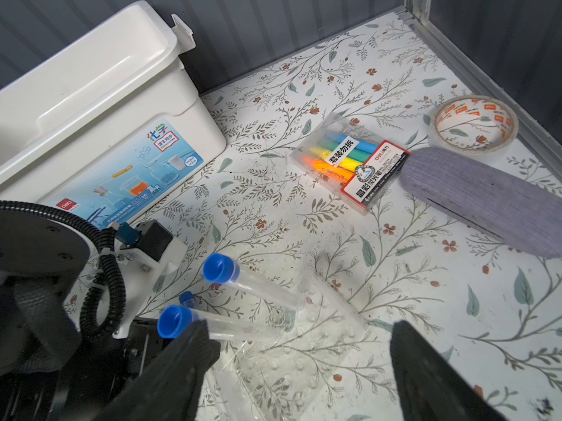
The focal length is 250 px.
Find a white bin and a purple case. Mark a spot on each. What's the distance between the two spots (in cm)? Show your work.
White bin: pixel (102, 121), depth ≈ 29.1 cm
Purple case: pixel (483, 196), depth ≈ 24.5 cm
Offset in the image plane ≈ 41.5 cm
Depth offset = 29.1 - 24.5 = 4.6 cm
Straight-line distance = √(offset in the image plane² + depth offset²) = √(41.5² + 4.6²) = 41.8 cm
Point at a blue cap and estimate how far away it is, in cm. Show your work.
Pixel: (222, 269)
Edge pixels: (204, 264), (238, 275)
Size in the image = √((238 - 204)² + (275 - 264)²) = 36 px
True size ≈ 2.1 cm
Distance from the camera = focal length · true size / size in the image = 250 · 2.1 / 36 = 14.6 cm
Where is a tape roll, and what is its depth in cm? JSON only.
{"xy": [473, 125], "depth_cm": 32.7}
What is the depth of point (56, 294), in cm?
13.2
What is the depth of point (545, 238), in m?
0.218
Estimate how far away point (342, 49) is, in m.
0.484
